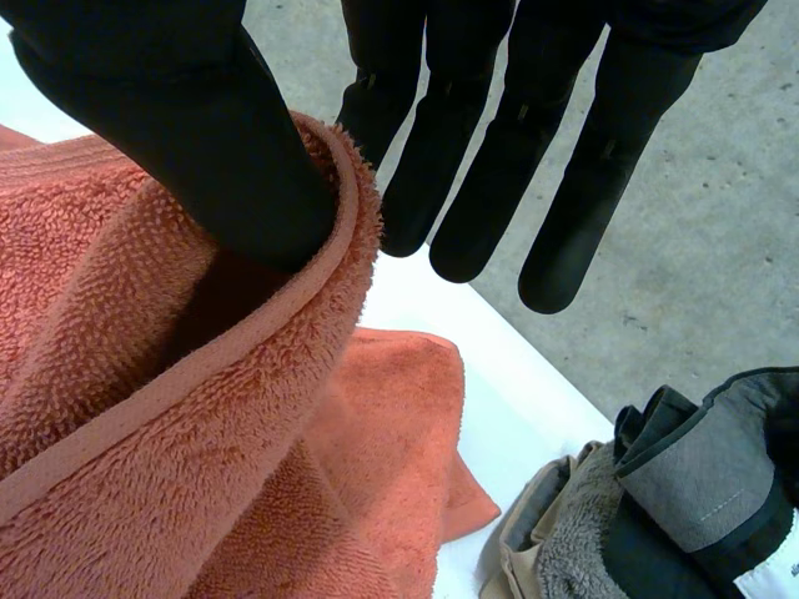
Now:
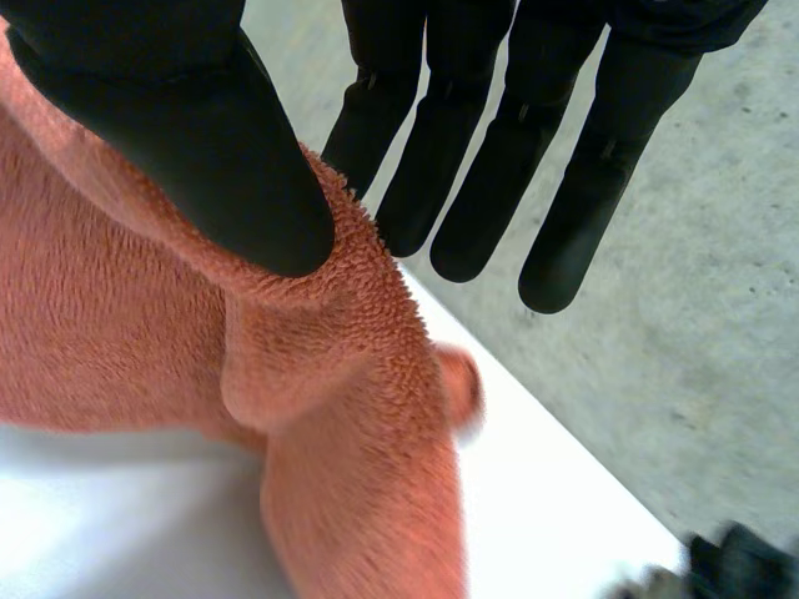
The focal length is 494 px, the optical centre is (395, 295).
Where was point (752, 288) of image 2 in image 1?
[705, 184]
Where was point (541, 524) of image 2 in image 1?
[484, 411]
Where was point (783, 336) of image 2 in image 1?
[734, 231]
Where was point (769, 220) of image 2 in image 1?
[725, 110]
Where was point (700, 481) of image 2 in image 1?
[651, 381]
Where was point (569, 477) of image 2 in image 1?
[520, 376]
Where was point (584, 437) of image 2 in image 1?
[540, 344]
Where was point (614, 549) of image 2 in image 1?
[560, 439]
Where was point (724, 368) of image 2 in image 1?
[676, 267]
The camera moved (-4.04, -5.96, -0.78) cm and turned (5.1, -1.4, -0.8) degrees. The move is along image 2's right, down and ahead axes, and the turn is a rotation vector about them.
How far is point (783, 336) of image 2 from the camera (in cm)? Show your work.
Match in image 1: (734, 231)
Lens distortion: small
With the camera's turn undone = (734, 231) rotated by (-5.1, 1.4, 0.8) degrees = (750, 279)
Disparity in y = 279 - 336 = -57 px
Pixels from centre = 279 - 295 = -16 px
Depth = (focal length * move down - pixels from centre * move ahead) / disparity = (494 * (-5.96) - (-16) * (-0.78)) / (-57) = (-2944.24 - 12.48) / (-57) = -2956.72 / (-57) = 51.9 cm
